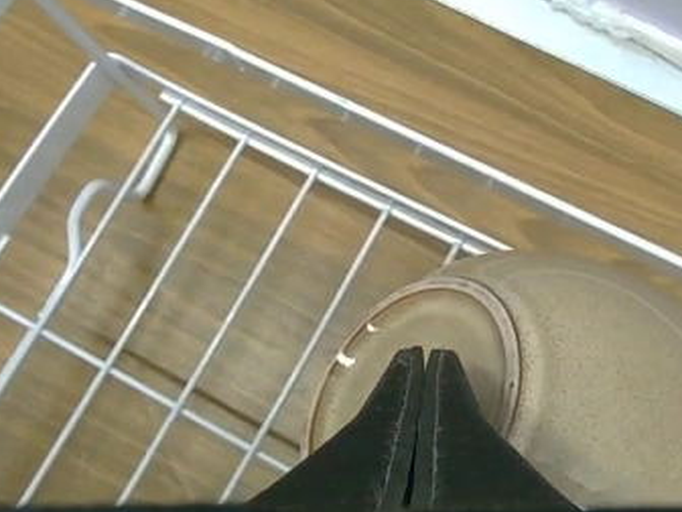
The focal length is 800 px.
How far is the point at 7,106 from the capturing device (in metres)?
0.341

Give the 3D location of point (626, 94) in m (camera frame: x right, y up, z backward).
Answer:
(0.109, 0.062, -0.293)

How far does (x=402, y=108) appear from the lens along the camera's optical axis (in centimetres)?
30.9

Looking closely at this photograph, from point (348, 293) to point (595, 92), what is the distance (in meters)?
0.122

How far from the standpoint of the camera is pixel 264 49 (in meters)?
0.326

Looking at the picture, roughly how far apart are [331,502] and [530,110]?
24.3 cm

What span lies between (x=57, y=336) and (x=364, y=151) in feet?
0.435

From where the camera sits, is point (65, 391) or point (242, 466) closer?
point (242, 466)

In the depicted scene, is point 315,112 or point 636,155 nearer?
point 636,155

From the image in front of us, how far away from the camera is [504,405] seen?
0.453ft

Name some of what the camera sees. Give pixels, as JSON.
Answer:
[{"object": "cream bowl", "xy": [638, 385]}]

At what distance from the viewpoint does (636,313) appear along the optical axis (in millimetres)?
152

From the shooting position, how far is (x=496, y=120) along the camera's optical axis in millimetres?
300

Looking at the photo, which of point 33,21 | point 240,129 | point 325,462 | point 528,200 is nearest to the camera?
point 325,462

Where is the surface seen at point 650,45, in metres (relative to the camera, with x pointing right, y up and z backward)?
(0.121, 0.083, -0.299)

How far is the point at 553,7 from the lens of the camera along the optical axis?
0.312 m

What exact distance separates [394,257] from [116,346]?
0.334 ft

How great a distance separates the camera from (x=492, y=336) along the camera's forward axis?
146 millimetres
